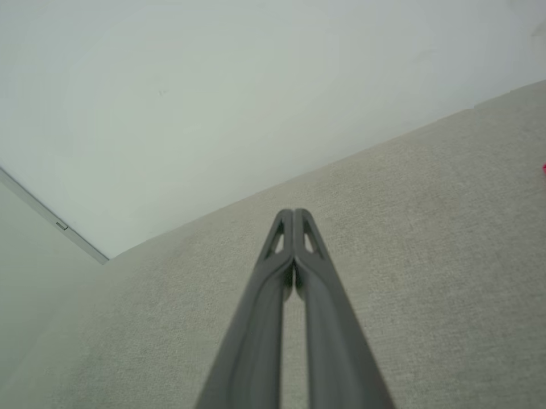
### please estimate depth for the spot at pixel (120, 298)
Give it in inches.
19.4 inches.

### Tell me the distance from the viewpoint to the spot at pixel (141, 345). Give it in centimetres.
35.6 centimetres.

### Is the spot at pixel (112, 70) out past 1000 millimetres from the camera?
No.

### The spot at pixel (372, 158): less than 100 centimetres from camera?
Yes.

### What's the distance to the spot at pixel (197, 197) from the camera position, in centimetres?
82.7 centimetres.

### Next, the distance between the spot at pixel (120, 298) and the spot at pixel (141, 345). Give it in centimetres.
16.9 centimetres.

